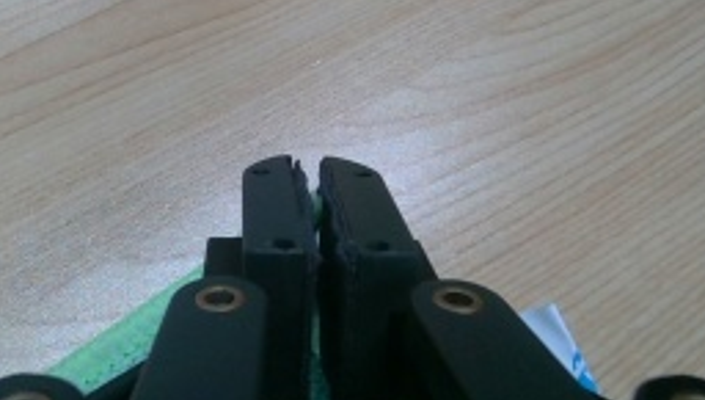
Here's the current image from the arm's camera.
Looking at this photo, what's the depth of the spot at pixel 486,202?

14.7 cm.

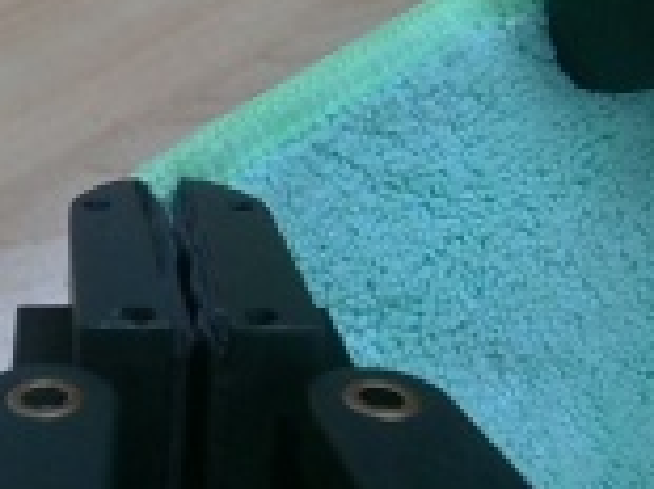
Looking at this photo, what's the depth of the spot at pixel 567,158?

14.8 cm.

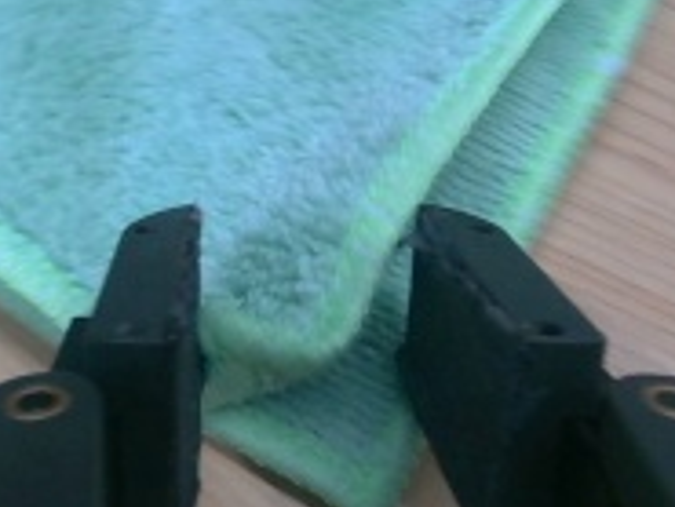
Looking at this photo, what's the depth of the spot at pixel 322,370?

9.8 cm.

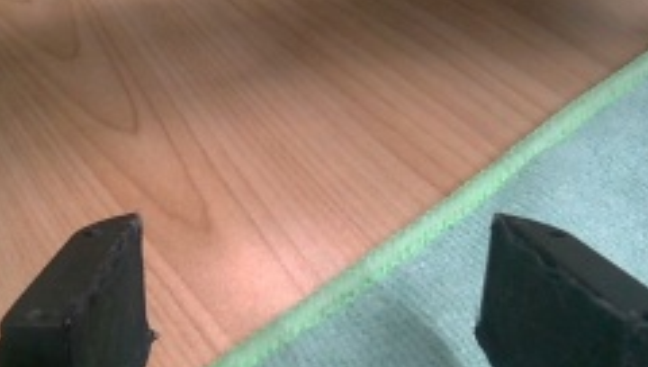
Looking at this photo, what's the depth of the spot at pixel 52,20?

19.0 cm.

